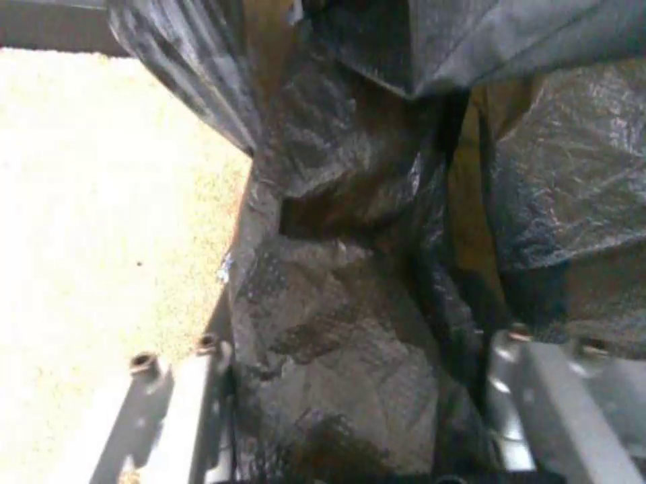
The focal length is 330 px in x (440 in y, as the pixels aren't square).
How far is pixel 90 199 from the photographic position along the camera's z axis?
0.339 m

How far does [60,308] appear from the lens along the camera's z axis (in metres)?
0.307

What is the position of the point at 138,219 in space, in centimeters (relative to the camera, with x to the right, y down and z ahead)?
(-19.2, -2.0, 34.0)

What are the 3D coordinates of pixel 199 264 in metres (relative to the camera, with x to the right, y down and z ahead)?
(-0.127, 0.015, 0.339)

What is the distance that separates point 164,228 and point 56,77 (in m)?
0.189

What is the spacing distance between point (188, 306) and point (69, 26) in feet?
0.903

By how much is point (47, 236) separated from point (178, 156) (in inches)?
5.45

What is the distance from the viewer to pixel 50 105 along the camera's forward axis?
1.173 feet

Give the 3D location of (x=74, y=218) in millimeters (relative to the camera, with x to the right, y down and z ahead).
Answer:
(-253, -21, 331)

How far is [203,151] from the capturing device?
371 millimetres

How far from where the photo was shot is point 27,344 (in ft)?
0.965

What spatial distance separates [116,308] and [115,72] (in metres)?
0.213

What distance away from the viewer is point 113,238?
33.2 centimetres

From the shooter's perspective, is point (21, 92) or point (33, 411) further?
point (21, 92)

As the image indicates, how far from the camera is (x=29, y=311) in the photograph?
302 mm

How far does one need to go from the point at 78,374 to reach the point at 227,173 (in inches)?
7.97

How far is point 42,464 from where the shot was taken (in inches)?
10.72

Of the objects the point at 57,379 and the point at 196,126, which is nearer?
the point at 57,379

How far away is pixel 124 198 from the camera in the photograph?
0.344 m

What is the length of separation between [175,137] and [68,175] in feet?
0.364

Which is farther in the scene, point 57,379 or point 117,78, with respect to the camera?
point 117,78
